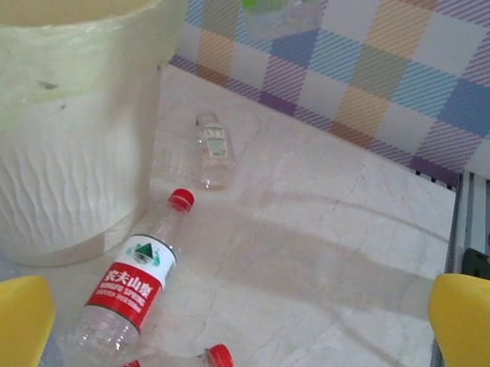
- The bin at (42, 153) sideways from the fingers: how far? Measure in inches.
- Left 6.5 inches.
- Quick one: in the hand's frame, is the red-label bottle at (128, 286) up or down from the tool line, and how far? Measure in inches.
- Down 8.2 inches.
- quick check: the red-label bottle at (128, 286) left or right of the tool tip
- Left.
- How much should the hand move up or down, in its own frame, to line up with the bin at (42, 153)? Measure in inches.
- Down 2.6 inches.
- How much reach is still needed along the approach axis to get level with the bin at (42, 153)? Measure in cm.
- Roughly 21.6 centimeters.
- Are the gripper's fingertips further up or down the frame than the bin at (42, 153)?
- Down.
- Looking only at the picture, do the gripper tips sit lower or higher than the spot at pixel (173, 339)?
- Higher.
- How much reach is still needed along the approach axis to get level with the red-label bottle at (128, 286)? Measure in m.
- Roughly 0.206 meters.
